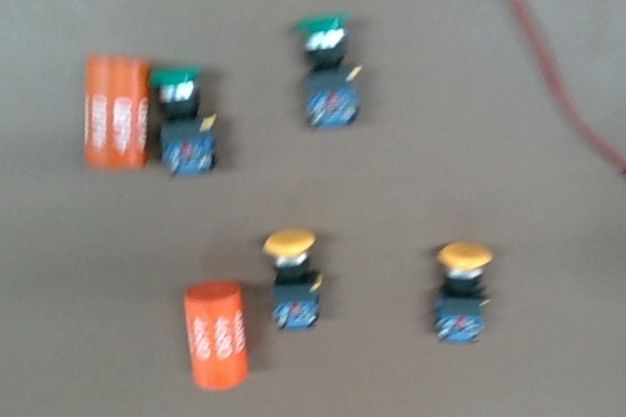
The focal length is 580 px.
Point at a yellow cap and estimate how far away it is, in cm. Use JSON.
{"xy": [287, 242], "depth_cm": 45.8}
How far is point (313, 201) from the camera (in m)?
0.472
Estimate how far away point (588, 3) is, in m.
0.419
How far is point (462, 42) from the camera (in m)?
0.430
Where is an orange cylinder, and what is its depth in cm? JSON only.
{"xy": [214, 301], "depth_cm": 45.6}
